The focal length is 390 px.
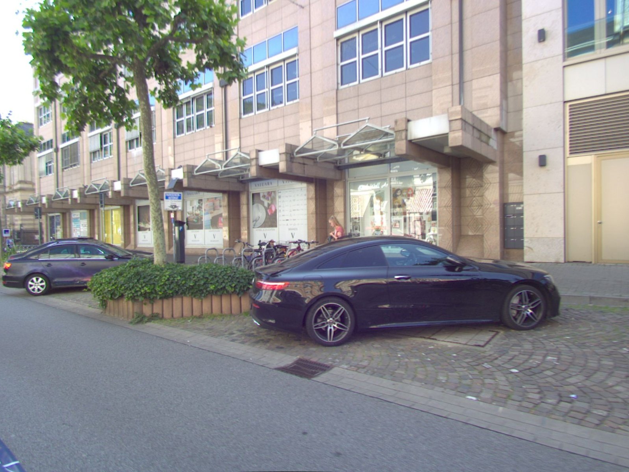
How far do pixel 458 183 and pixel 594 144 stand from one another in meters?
3.60

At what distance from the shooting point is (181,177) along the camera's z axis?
16.1 meters

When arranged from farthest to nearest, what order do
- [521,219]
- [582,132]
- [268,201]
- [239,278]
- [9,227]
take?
[9,227], [268,201], [521,219], [582,132], [239,278]

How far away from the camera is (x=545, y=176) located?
11.1 metres

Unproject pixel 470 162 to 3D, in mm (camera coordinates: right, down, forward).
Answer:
(5004, -2310, 12972)

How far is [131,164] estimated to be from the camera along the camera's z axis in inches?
949

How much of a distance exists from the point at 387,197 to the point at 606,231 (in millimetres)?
6528

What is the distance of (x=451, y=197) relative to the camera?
41.5 ft

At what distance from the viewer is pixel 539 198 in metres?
11.2

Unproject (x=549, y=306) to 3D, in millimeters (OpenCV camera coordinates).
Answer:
(3316, 978, 5788)

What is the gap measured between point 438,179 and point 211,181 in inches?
365

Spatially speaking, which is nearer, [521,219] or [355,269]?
[355,269]

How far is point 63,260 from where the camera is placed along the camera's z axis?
10.8 meters

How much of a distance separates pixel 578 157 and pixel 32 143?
1987 cm

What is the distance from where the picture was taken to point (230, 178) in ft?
57.9

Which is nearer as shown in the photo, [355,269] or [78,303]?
[355,269]

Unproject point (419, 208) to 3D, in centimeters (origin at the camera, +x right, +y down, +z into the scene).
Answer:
(366, -95, 1406)

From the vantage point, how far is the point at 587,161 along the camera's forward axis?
35.1ft

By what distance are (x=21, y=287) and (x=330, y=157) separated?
10.7 meters

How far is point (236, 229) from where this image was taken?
1946 centimetres

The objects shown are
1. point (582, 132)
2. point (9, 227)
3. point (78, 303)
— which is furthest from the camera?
point (9, 227)

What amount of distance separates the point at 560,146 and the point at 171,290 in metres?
10.4
